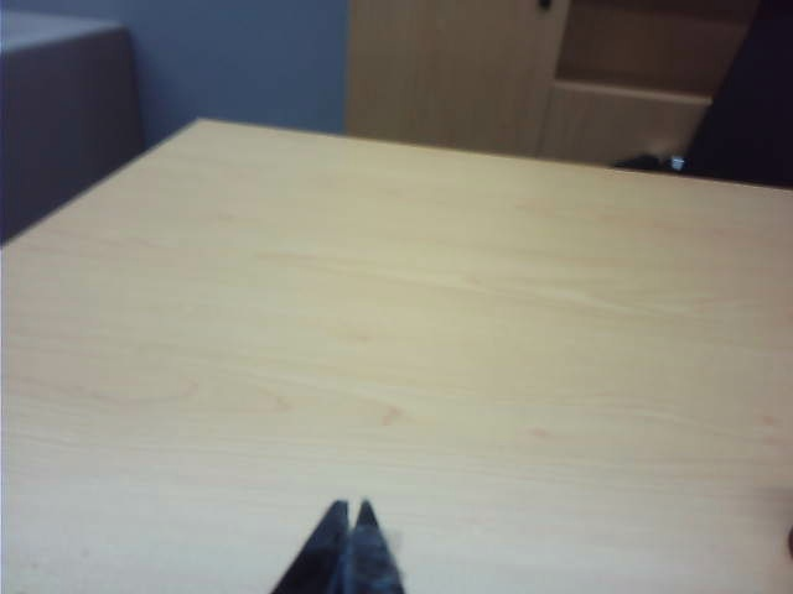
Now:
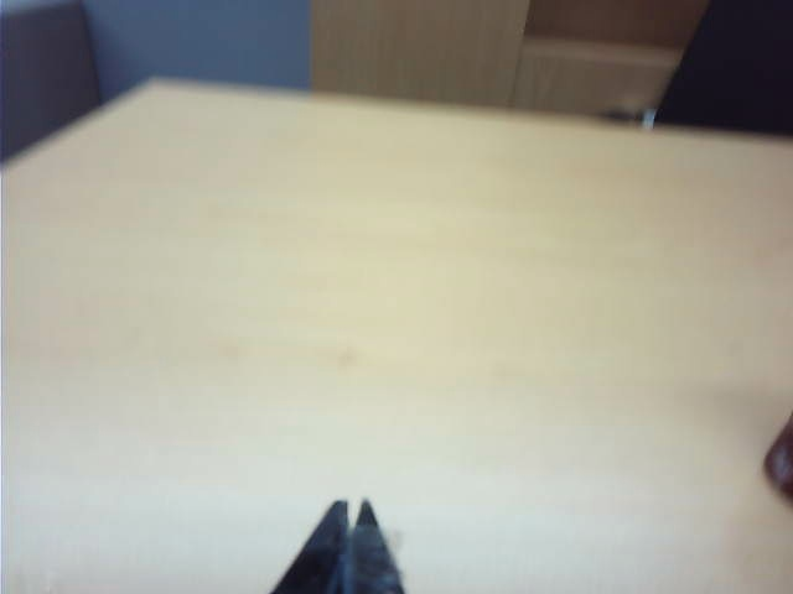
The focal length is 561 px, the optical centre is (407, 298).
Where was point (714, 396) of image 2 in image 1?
[741, 468]
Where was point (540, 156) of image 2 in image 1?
[570, 205]
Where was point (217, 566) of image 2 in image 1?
out of view
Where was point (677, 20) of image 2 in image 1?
[707, 63]
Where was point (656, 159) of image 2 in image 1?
[685, 211]
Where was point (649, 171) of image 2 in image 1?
[678, 224]
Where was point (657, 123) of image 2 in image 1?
[685, 166]
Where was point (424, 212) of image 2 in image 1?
[456, 261]
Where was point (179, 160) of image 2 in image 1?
[222, 200]
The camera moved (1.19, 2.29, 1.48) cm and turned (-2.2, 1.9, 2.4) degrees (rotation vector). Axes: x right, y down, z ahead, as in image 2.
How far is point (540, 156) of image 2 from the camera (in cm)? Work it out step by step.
Match in image 1: (570, 205)
Lens distortion: small
Without the rotation = (570, 205) rotated by (2.2, -1.9, -2.4) degrees = (547, 177)
Shift in y = 177 − 156 = 21 px
Pixels from centre = 177 − 298 = -121 px
Depth = (focal length × move down − pixels from centre × move ahead) / shift = (561 × 2.29 − (-121) × 1.48) / 21 = (1284.69 − (-179.08)) / 21 = 1463.77 / 21 = 69.7 cm
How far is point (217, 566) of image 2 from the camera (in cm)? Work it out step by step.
Match in image 1: out of view, so can't triangulate
Estimated depth ≈ 22.7 cm
